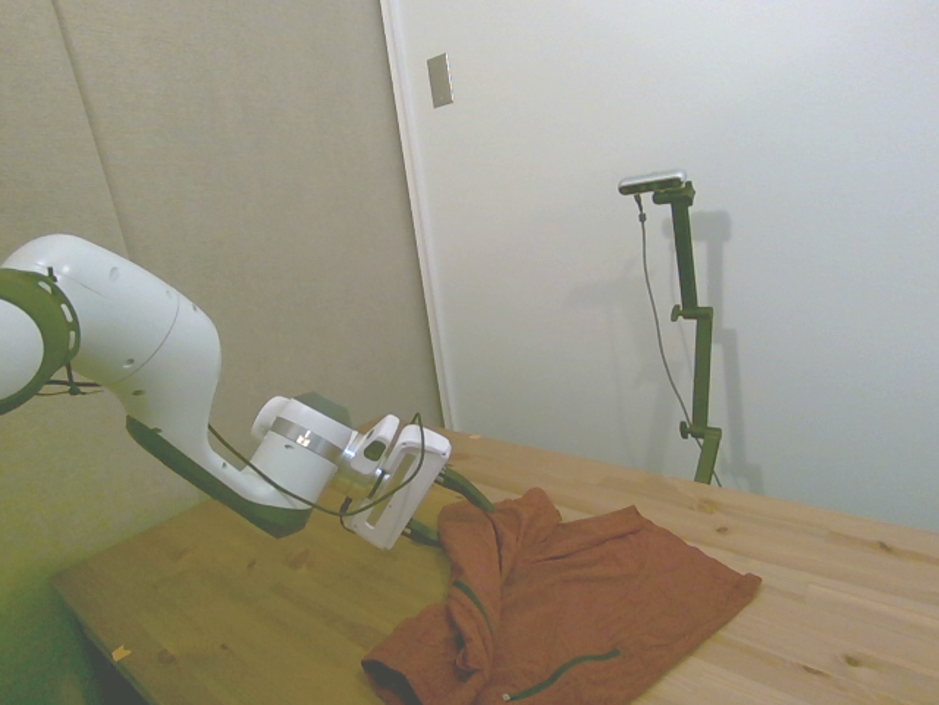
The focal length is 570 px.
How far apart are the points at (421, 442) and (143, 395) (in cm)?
35.6
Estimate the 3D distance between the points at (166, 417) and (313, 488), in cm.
20.6
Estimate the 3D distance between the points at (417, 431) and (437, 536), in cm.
17.3
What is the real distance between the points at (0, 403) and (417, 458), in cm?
49.4
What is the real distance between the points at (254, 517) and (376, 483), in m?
0.186
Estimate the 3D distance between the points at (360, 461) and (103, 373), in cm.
35.5
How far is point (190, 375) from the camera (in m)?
0.542
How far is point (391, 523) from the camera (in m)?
0.836
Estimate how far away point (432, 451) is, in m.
0.787
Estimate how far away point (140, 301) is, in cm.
49.6
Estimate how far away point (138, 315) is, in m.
0.494
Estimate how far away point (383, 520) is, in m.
0.835
